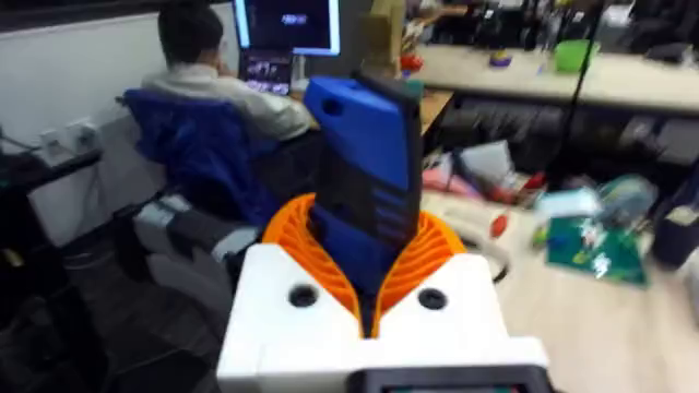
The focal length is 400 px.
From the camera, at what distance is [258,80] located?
1.961 m

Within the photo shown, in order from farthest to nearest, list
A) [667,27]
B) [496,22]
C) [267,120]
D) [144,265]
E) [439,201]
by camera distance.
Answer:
[667,27], [496,22], [267,120], [439,201], [144,265]

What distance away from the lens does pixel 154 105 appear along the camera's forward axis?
1.535m

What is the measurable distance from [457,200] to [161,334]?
1.454 metres

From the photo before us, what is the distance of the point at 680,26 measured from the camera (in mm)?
4990

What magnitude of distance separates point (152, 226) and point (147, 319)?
1.539 m

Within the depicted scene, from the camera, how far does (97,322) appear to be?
177.3 centimetres

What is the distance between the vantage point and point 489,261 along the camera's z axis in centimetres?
70.9

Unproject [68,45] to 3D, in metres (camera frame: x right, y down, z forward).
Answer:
(-1.379, -0.702, 1.921)

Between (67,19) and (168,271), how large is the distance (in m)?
2.009

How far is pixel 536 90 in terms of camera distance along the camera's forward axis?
195.5cm

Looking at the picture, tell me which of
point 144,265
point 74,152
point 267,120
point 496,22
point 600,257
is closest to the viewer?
point 144,265

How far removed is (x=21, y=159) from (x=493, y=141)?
2547 millimetres

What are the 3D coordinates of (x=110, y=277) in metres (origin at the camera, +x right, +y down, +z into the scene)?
(-1.235, 0.443, 2.022)

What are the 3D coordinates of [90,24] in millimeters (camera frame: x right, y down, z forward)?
(-1318, -830, 1987)

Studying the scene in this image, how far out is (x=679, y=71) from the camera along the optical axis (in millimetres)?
2147

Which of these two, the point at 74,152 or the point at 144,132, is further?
the point at 74,152

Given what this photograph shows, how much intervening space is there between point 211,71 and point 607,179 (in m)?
1.883

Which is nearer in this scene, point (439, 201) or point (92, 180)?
point (439, 201)

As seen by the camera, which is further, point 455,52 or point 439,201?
point 455,52

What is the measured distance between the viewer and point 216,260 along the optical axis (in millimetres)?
443

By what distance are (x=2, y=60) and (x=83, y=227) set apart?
881mm

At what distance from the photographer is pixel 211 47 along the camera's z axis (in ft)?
5.063
